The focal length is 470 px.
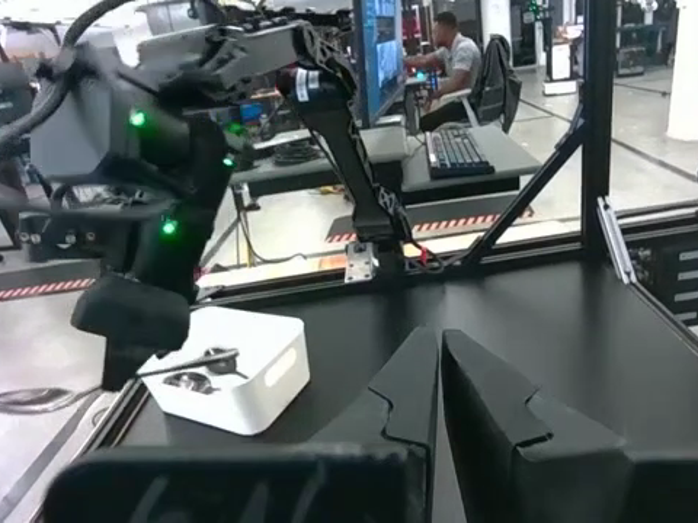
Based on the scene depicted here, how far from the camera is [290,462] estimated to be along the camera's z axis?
35mm

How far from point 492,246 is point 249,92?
554 mm

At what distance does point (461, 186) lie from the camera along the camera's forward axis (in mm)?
1133

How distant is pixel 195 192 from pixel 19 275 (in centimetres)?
414.4

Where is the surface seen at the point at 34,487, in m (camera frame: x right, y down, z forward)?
(-1.118, 0.808, 1.773)

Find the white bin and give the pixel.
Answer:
[245, 366]

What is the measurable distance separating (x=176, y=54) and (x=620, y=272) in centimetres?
68.4

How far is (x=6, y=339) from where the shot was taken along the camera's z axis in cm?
285.9

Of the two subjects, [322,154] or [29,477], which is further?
[29,477]

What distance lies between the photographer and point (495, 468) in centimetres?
6.4

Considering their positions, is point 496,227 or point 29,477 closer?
point 496,227

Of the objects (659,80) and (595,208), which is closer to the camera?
(595,208)

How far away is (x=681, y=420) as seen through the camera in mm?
448

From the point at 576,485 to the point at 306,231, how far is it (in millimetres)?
3400

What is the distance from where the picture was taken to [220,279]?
96.8 cm

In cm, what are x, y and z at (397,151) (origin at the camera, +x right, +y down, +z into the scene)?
(12.2, -27.1, 116.1)

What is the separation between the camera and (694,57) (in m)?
3.435

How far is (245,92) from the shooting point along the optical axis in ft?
1.147
